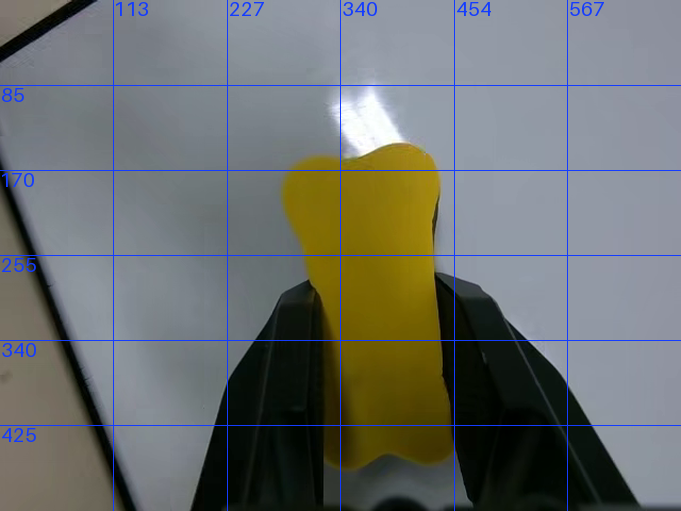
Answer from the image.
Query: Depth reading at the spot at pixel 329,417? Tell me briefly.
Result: 8.6 cm, roughly.
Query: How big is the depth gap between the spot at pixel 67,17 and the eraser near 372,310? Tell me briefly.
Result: 3.9 cm farther.
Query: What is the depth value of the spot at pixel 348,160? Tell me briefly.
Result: I'd estimate 9.4 cm.
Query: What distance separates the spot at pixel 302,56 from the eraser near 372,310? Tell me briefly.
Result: My estimate is 7.4 cm.
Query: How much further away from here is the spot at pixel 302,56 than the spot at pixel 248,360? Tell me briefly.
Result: Roughly 4.4 cm.
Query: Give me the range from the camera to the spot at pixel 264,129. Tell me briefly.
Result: Roughly 11.6 cm.
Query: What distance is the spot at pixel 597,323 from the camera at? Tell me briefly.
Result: Around 9.8 cm.
